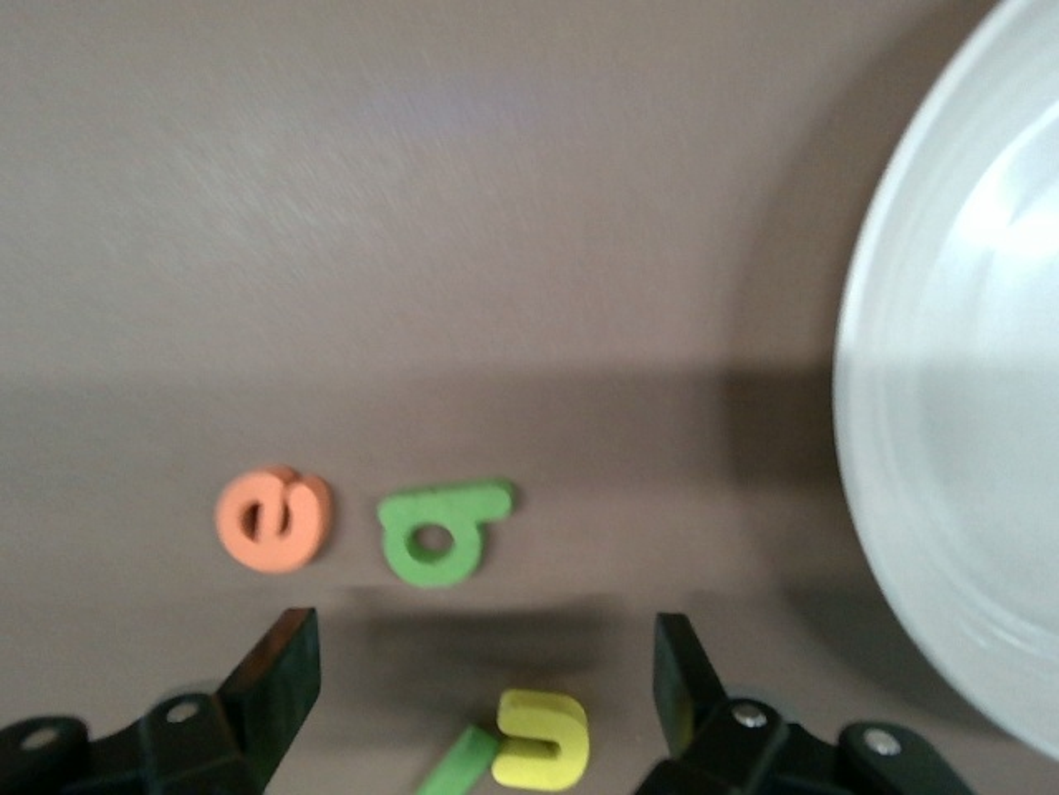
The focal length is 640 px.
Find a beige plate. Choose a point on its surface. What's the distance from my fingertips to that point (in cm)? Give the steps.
Where the fingertips would meet: at (491, 633), depth ≈ 16.4 cm
Beige plate: at (968, 416), depth ≈ 15.2 cm
Forward = object depth - fingertip depth = 15.2 - 16.4 = -1.2 cm
Right of the fingertips ≈ 11.5 cm
Down from the fingertips ≈ -5.6 cm
Distance = sqrt(forward^2 + right^2 + down^2) = sqrt((-1.2)^2 + 11.5^2 + (-5.6)^2) = 12.8 cm
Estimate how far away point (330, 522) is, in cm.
16.3
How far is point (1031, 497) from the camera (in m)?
0.154
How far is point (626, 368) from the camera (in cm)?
15.6
